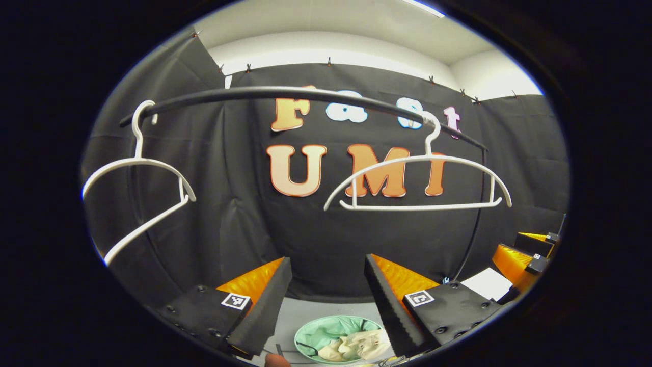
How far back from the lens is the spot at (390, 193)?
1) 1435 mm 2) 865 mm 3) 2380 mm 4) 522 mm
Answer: 2
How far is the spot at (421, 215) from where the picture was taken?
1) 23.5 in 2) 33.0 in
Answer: 2
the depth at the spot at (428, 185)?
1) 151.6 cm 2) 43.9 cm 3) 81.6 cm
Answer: 3
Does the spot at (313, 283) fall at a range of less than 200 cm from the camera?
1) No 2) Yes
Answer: 2
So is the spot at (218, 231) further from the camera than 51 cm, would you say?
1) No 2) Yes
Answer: 2
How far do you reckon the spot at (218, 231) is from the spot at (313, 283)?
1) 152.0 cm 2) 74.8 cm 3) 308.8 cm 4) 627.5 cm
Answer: 2
